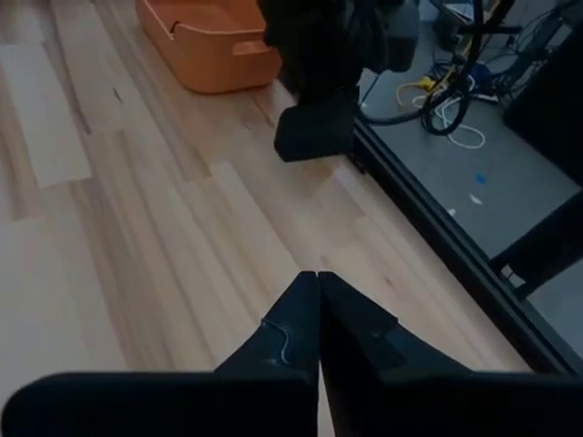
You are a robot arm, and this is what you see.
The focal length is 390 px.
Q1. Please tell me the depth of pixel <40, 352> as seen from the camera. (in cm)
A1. Approximately 23.5 cm.

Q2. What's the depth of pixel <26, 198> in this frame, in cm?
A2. It's roughly 29.5 cm from the lens.

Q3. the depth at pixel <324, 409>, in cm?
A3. 26.0 cm or so.

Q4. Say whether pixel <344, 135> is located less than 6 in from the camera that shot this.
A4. No.

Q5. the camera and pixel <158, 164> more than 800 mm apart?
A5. No.

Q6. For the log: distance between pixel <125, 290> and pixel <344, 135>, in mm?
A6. About 201 mm apart.

